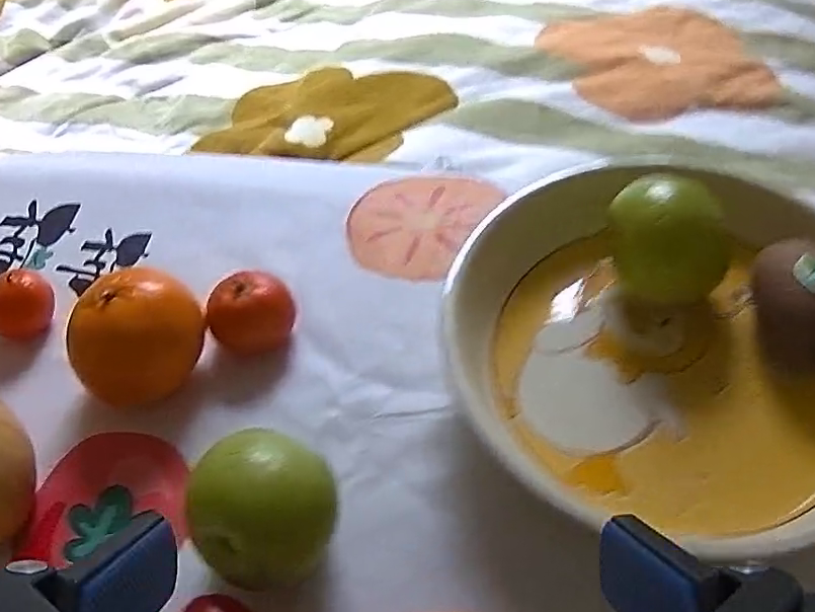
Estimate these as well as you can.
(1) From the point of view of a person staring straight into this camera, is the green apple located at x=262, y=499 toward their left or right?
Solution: right
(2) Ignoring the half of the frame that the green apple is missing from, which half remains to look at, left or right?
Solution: left
